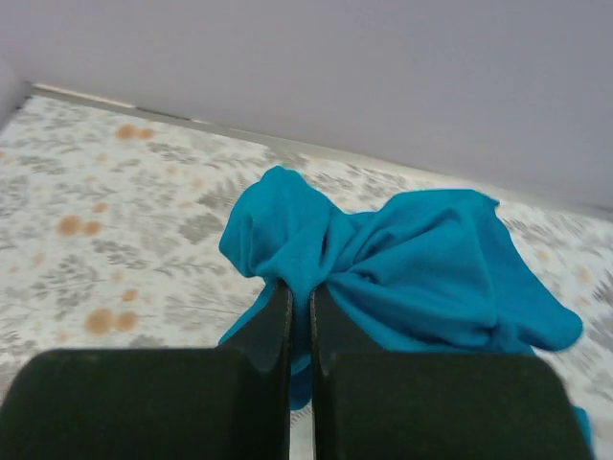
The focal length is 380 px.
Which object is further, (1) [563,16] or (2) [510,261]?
(1) [563,16]

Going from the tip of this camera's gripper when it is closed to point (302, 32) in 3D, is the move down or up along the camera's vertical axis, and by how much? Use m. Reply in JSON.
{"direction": "up", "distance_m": 0.283}

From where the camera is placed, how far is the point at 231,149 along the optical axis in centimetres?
66.9

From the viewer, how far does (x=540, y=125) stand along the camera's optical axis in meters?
0.501

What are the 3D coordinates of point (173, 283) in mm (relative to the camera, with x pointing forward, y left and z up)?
(559, 198, -73)

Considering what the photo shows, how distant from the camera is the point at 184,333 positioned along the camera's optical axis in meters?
0.525

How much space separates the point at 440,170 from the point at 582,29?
27.3 centimetres

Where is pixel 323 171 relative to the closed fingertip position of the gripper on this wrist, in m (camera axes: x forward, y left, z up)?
(0.490, -0.029, 0.126)

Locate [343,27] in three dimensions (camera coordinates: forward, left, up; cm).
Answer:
(46.4, -4.5, 25.7)

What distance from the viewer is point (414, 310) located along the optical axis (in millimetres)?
139

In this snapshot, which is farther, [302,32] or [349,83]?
[349,83]

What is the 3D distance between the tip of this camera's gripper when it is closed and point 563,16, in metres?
0.427

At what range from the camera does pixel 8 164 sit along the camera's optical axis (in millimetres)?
672

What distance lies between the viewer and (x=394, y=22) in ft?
1.443

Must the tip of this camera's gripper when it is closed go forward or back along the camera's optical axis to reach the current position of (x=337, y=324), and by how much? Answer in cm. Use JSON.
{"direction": "back", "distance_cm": 5.5}

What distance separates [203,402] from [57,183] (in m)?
0.757

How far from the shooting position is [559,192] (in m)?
0.595

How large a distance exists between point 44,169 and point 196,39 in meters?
0.369

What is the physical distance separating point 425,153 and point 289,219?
0.522 m

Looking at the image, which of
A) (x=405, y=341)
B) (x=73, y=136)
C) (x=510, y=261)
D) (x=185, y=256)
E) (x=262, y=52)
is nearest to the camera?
(x=405, y=341)

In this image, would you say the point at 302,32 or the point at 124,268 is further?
the point at 124,268

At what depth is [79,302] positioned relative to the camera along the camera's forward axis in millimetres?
551

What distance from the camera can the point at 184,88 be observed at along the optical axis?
65.3 centimetres

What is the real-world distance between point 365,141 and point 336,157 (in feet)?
0.185

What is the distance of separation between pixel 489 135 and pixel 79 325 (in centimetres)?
65.4

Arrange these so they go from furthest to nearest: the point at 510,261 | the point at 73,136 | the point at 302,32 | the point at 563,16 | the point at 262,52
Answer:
the point at 73,136 > the point at 262,52 > the point at 302,32 > the point at 563,16 > the point at 510,261

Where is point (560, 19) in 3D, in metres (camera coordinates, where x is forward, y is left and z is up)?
(0.385, -0.263, 0.222)
